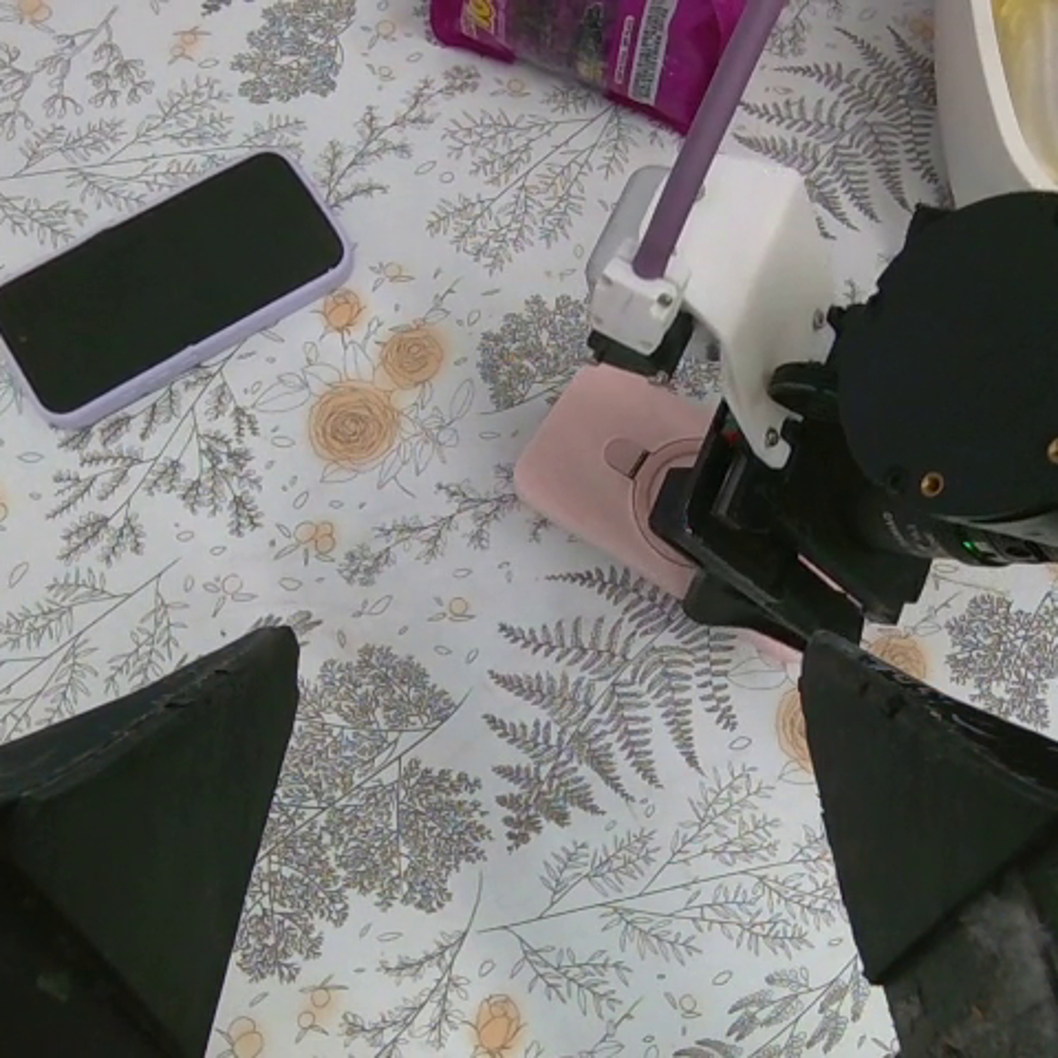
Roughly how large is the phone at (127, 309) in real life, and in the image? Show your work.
True size ≈ 15.0 cm
Edge pixels: (13, 370), (323, 206)
Size in the image = √((323 − 13)² + (370 − 206)²) = 351 px
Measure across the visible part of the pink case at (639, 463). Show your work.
True size ≈ 7.4 cm
Edge pixels: (591, 543), (679, 398)
Size in the image = √((679 − 591)² + (543 − 398)²) = 170 px
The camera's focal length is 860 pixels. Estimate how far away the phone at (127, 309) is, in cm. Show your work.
Depth = focal length × true size ÷ size in the image = 860 × 15.0 ÷ 351 = 36.8 cm
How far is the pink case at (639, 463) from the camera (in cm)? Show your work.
Depth = focal length × true size ÷ size in the image = 860 × 7.4 ÷ 170 = 37.4 cm
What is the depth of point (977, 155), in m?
0.362
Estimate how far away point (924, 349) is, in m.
0.152
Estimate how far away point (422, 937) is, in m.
0.329
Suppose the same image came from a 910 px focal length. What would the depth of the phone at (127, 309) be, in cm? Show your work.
Depth = focal length × true size ÷ size in the image = 910 × 15.0 ÷ 351 = 38.9 cm
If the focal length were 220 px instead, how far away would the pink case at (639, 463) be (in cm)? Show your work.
Depth = focal length × true size ÷ size in the image = 220 × 7.4 ÷ 170 = 9.6 cm
